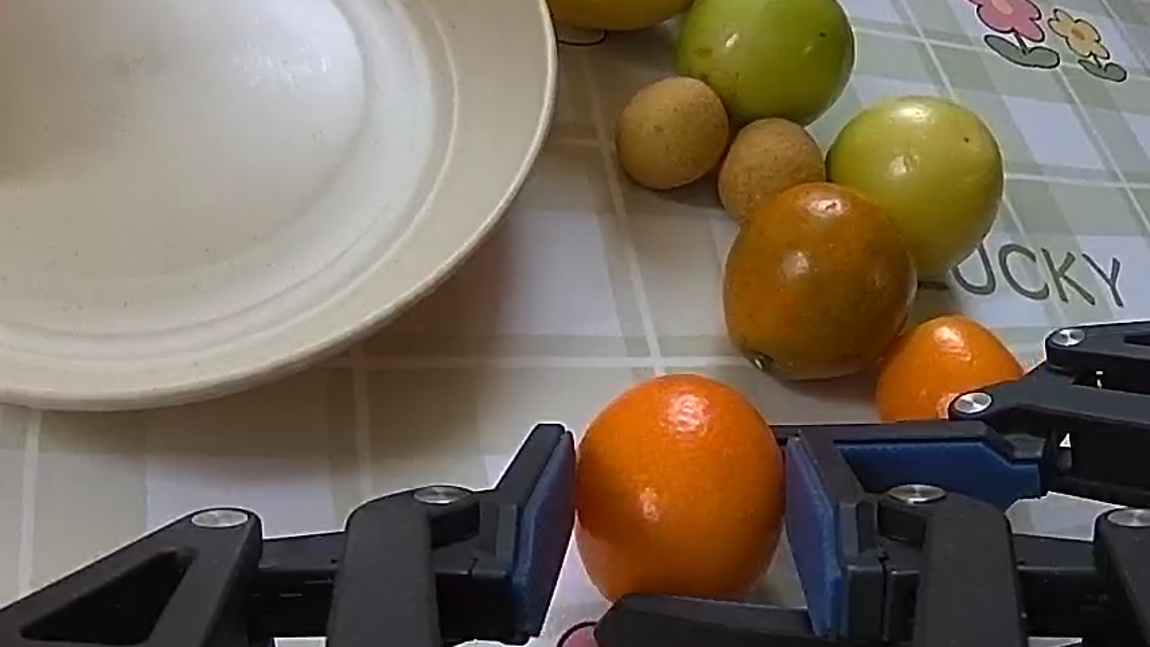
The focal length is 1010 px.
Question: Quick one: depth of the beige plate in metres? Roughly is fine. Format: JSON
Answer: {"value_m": 0.22}

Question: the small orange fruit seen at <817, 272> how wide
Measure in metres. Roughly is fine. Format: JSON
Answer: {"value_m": 0.04}

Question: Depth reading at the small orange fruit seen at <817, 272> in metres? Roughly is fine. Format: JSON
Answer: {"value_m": 0.21}

